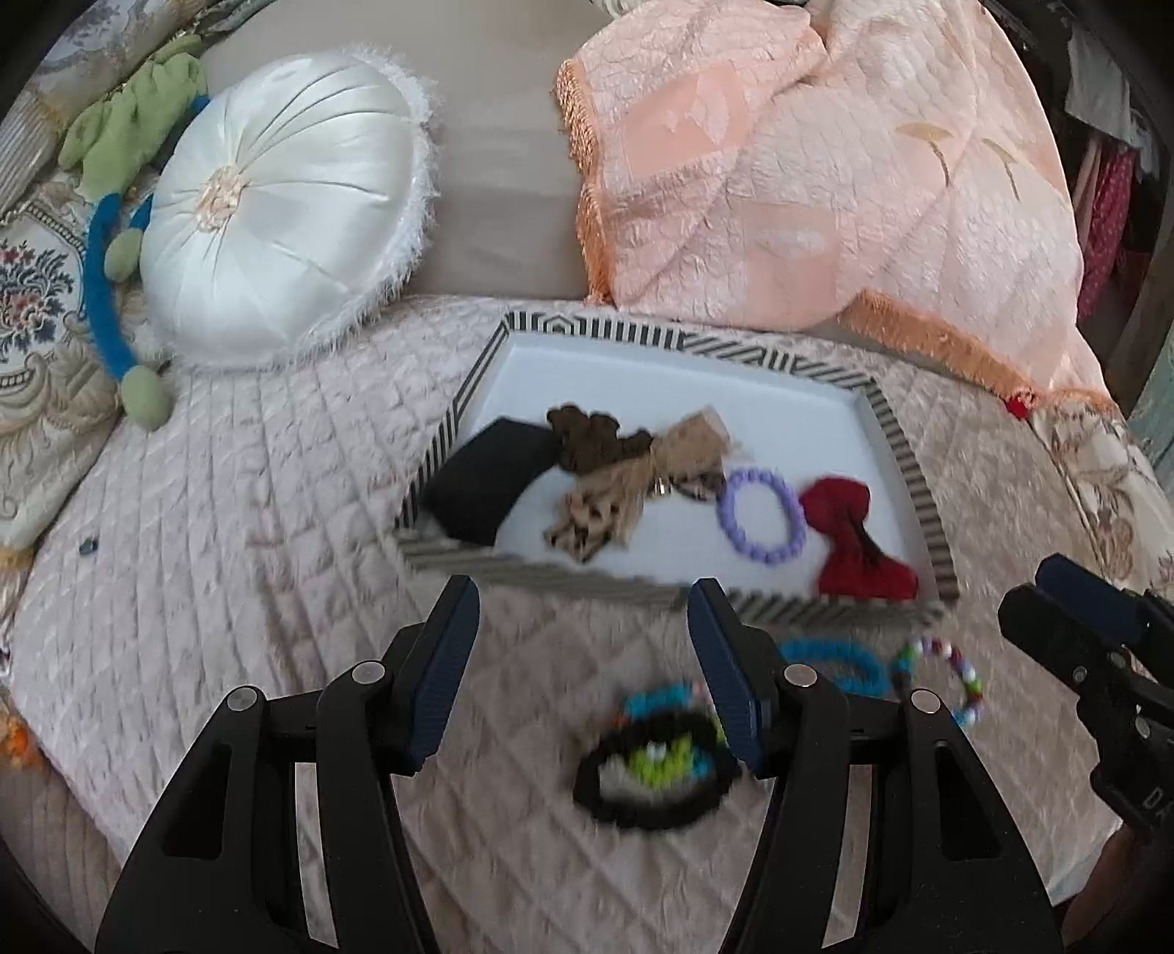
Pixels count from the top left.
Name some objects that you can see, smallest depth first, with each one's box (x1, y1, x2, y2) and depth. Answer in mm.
- colorful bead bracelet: [616, 681, 726, 790]; 166 mm
- black hair tie: [573, 710, 741, 831]; 172 mm
- blue bracelet: [779, 639, 891, 698]; 193 mm
- black fabric pouch: [423, 418, 561, 547]; 230 mm
- brown scrunchie: [544, 409, 730, 563]; 241 mm
- purple bead bracelet: [717, 468, 806, 565]; 251 mm
- red bow: [801, 477, 919, 600]; 261 mm
- brown scrunchie: [547, 404, 653, 476]; 279 mm
- striped white tray: [396, 311, 959, 627]; 342 mm

